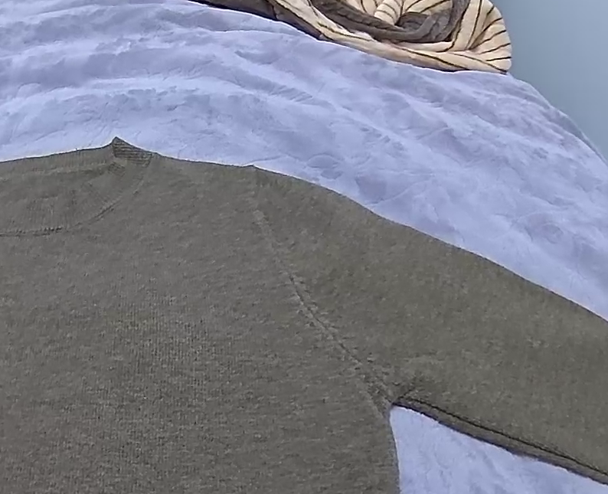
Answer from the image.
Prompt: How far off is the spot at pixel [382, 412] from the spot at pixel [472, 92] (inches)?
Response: 16.3 inches

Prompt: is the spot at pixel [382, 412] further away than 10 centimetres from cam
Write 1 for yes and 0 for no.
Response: 1

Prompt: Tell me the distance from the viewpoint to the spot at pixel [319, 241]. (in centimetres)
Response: 31.0 centimetres

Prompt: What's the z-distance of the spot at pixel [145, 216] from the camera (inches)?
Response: 11.9 inches

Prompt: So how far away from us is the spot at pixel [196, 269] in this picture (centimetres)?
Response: 27.6 centimetres

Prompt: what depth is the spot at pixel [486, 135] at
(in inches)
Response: 17.2 inches

